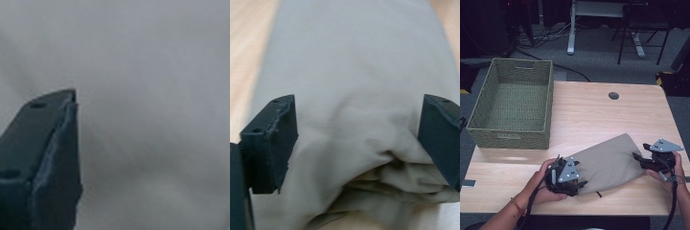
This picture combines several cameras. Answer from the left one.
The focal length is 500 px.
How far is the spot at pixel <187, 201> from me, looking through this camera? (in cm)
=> 14.9 cm
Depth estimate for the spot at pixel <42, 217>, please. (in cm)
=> 7.5 cm
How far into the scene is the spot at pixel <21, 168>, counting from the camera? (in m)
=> 0.074 m
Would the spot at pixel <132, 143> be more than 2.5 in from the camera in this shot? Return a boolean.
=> True
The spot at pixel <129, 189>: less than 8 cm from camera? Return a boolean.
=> False
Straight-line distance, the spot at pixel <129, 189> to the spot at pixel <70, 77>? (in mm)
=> 45 mm
